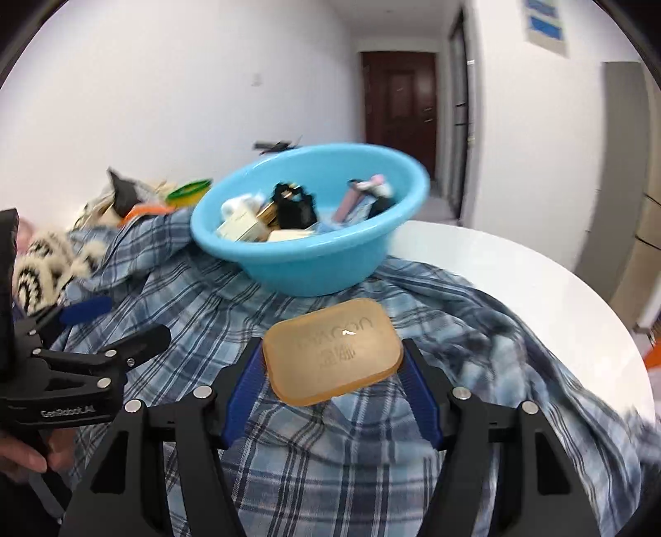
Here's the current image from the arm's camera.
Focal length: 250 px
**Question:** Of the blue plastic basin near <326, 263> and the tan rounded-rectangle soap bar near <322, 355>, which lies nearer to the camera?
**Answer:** The tan rounded-rectangle soap bar

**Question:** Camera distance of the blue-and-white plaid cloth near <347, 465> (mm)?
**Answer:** Around 148mm

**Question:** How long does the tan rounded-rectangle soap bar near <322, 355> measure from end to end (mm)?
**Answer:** Around 59mm

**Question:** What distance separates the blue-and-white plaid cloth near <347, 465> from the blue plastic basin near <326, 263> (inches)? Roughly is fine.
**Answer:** Around 7in

